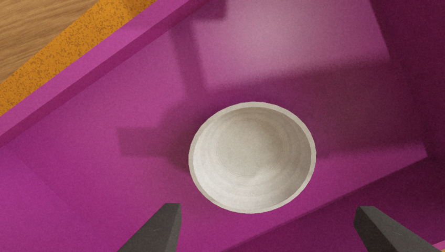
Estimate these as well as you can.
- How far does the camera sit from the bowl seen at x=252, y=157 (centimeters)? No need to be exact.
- 19 centimeters
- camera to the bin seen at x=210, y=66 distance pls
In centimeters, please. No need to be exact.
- 17 centimeters
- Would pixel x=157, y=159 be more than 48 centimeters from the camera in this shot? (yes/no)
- No
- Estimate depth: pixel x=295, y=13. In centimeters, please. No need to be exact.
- 16 centimeters
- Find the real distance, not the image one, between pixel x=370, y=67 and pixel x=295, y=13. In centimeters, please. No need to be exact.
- 6 centimeters
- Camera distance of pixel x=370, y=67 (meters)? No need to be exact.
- 0.17 meters
